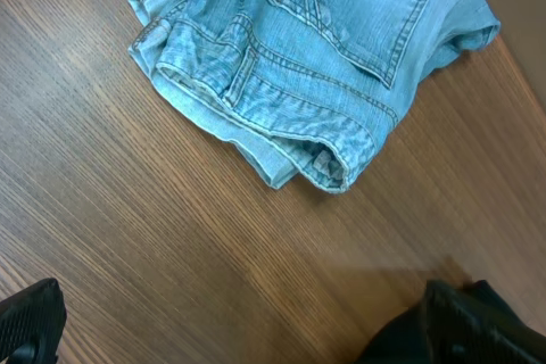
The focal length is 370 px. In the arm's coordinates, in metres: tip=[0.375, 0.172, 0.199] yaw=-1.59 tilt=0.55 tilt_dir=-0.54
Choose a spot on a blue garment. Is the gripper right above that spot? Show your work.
Blue garment: at (288, 48)
Spot straight below the gripper: (166, 213)
Error right in the image ≈ 0.092 m
Error up in the image ≈ 0.135 m
Image right, in the arm's axes = (cos(yaw), sin(yaw)) = (cos(-1.59), sin(-1.59)) = (-0.019, -1.000)
Image up, in the arm's axes = (-sin(yaw), cos(yaw)) = (1.000, -0.019)
Move = error right * image right + error up * image up = 0.092 * (-0.019, -1.000) + 0.135 * (1.000, -0.019) = (0.133, -0.095) m
Goal = tip + move = (0.375, 0.172) + (0.133, -0.095) = (0.508, 0.077) m
Length of the move = sqrt(0.133^2 + (-0.095)^2) = 0.163 m
Lined up (within 0.02 m)? 0.163 >= 0.02, so no
